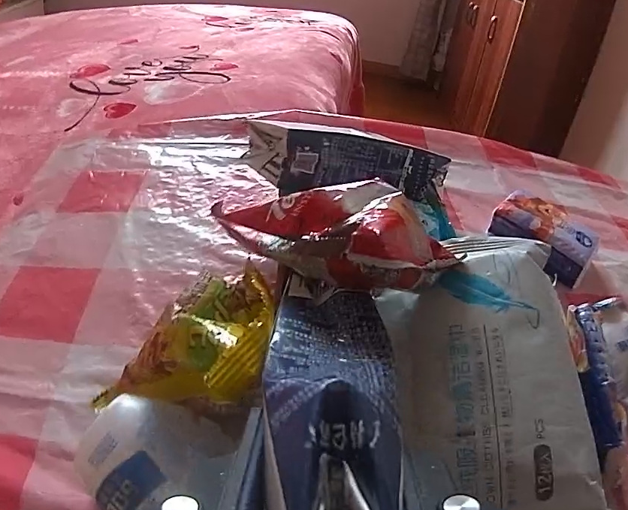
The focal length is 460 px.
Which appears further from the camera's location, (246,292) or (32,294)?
(32,294)

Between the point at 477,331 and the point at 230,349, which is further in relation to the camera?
the point at 477,331

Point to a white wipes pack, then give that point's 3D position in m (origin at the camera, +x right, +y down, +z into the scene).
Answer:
(494, 385), at (0.065, 0.045, 0.150)

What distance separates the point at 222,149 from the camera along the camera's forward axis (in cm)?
35.9

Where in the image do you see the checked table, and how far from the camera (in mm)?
[28, 490], 141 mm

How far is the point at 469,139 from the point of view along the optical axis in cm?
41.9

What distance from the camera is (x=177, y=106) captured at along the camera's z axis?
63.2 cm

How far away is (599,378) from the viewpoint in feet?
0.522

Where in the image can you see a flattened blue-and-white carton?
[329, 393]

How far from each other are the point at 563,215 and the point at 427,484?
0.899 feet

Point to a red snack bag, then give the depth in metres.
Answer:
(351, 235), 0.156 metres

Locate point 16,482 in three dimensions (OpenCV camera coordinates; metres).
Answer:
(-0.123, 0.089, 0.142)

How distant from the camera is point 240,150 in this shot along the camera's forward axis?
360 mm

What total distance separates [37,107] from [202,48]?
402mm

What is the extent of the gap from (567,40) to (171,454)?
1.587 m

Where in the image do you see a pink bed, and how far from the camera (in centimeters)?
[28,115], 62.7 centimeters

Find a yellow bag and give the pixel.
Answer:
(209, 340)

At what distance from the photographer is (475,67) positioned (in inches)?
64.91

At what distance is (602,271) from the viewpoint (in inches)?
11.53

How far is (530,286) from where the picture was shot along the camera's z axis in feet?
0.580

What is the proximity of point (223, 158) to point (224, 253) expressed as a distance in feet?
0.378

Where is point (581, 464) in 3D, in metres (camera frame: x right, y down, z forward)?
(0.091, 0.069, 0.125)

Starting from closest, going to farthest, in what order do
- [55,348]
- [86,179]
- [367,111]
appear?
[55,348]
[86,179]
[367,111]
